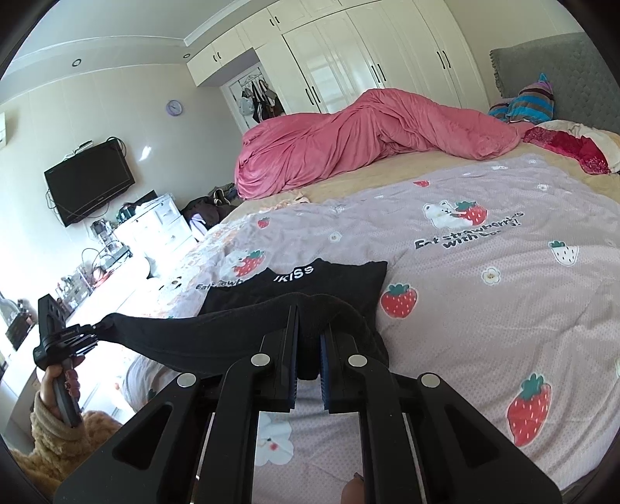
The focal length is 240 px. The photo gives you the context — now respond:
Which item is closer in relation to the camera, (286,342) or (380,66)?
(286,342)

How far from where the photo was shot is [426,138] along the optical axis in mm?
1005

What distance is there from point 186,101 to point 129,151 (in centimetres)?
122.3

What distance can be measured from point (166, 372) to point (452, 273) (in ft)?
1.77

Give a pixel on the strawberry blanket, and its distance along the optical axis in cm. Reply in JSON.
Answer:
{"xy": [484, 310], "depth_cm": 24.3}

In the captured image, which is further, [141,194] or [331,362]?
[141,194]

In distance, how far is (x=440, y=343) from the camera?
241 mm

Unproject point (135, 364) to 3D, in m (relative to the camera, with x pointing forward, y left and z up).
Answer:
(0.424, 0.427, -0.271)

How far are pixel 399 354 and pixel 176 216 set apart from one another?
1.98 metres

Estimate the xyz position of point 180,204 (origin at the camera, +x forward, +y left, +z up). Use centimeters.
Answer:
(212.2, 128.8, 50.2)

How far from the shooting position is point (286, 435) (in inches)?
8.34

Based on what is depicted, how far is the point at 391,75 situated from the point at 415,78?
0.28 metres

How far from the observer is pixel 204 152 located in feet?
8.29

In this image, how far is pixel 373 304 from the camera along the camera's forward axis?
33.9cm

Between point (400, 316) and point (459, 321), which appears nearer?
point (459, 321)

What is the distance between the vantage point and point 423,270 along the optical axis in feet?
1.19

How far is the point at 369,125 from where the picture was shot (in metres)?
1.09

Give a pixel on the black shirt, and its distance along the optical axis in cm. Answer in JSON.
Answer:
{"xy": [329, 277], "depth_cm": 44.9}

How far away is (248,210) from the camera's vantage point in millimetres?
1304
